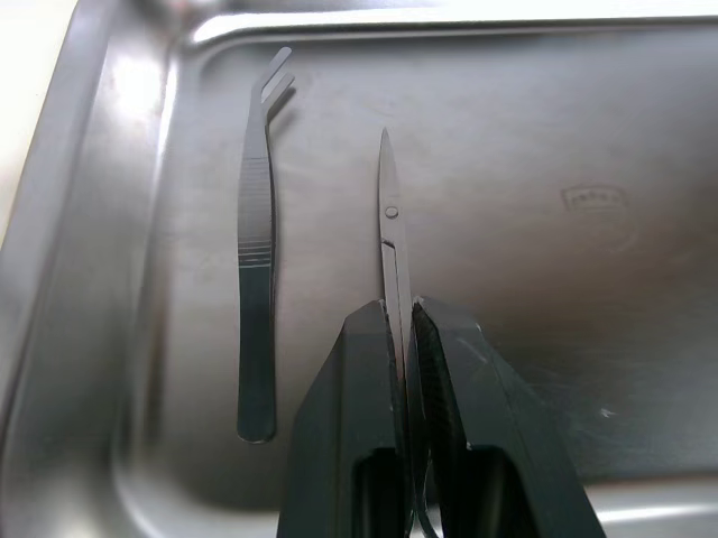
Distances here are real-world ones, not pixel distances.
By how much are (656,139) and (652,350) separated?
0.246 feet

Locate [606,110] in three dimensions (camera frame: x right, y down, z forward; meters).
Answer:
(0.082, -0.052, 0.146)

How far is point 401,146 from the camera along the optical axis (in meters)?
0.135

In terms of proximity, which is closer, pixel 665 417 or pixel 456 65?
pixel 665 417

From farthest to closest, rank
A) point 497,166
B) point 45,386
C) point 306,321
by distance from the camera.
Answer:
point 497,166 > point 306,321 > point 45,386

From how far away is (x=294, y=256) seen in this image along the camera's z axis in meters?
0.115

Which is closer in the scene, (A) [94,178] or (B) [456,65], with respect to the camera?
(A) [94,178]

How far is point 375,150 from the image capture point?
134mm

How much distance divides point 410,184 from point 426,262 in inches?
1.04

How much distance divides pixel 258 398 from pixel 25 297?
0.167 feet

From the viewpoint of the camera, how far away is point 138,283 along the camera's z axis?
11.1 centimetres

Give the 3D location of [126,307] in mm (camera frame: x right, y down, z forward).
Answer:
(-57, 10, 105)

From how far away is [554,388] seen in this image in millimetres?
101

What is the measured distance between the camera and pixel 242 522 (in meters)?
0.085

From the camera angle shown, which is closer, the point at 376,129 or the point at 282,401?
the point at 282,401

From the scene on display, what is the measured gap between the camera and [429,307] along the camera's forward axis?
0.289 ft

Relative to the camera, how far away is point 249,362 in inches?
4.10

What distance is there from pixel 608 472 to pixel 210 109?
14.8 centimetres

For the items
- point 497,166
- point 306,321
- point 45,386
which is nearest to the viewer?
point 45,386

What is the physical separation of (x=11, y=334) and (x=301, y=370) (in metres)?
0.058

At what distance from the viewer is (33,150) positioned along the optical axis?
0.102 metres

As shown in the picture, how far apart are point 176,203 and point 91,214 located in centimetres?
2.6

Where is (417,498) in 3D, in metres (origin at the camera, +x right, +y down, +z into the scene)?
(0.010, 0.043, 0.081)
